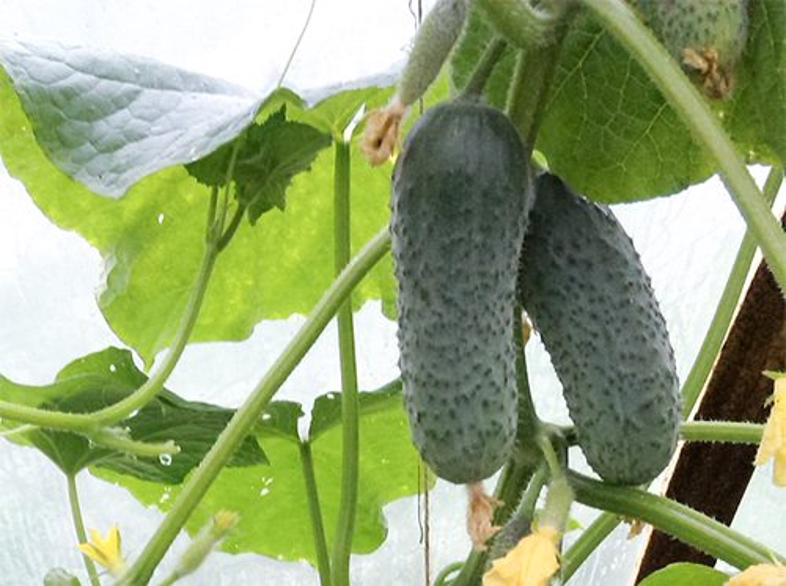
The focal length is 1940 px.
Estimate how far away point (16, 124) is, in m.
0.764
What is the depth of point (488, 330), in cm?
52.7
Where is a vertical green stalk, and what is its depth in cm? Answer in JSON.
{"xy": [255, 409], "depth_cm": 58.5}
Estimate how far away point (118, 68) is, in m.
0.665
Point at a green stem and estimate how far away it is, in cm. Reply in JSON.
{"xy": [672, 520], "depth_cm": 55.2}
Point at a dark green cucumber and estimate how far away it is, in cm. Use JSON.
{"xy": [459, 283], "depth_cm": 52.6}
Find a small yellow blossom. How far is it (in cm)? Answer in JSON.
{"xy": [527, 561], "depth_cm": 48.9}
